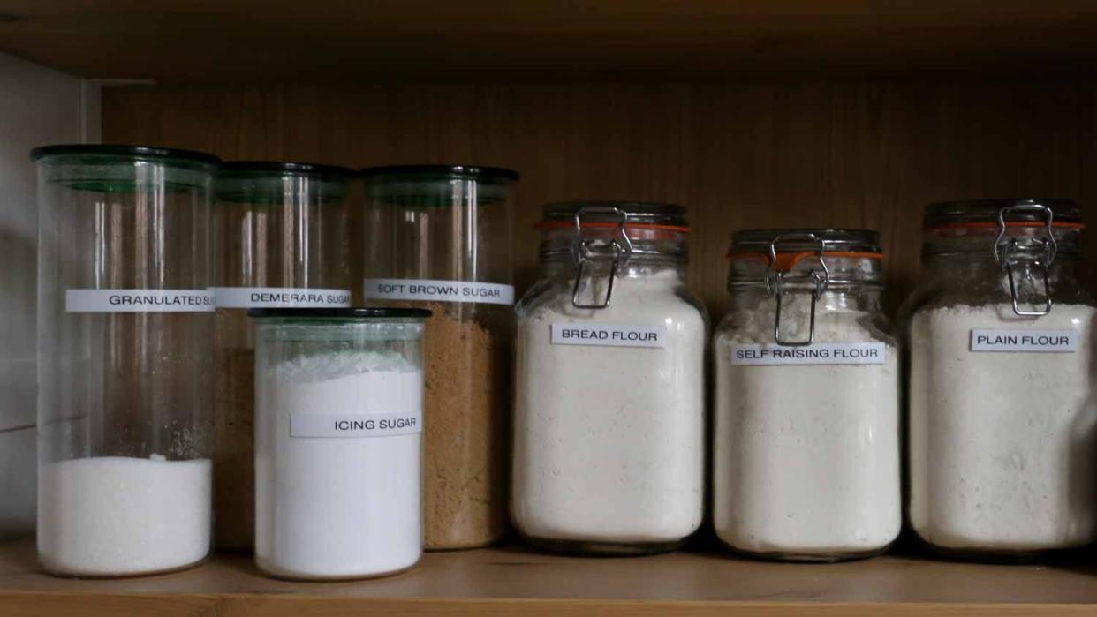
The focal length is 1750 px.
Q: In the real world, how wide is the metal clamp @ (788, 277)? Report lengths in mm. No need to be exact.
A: 39
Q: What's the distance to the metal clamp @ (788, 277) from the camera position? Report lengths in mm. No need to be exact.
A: 1084
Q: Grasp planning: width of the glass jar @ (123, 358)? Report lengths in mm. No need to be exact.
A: 104
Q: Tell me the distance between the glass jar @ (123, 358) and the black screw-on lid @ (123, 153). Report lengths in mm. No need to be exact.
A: 125
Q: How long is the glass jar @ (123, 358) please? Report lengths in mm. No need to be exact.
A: 257
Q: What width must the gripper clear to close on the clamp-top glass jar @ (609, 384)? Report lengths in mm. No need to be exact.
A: 114
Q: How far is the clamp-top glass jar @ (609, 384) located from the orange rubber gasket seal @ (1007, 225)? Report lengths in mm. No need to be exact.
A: 268
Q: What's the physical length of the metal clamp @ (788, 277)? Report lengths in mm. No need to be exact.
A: 69
